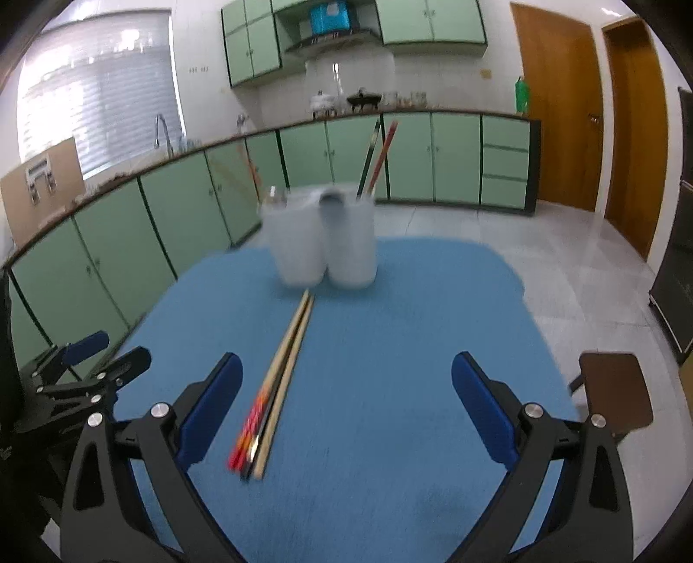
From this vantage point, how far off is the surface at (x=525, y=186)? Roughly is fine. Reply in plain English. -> 1515 mm or so.
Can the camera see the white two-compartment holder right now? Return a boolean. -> true
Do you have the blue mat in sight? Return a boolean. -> true
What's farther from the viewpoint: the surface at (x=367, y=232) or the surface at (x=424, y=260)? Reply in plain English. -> That would be the surface at (x=424, y=260).
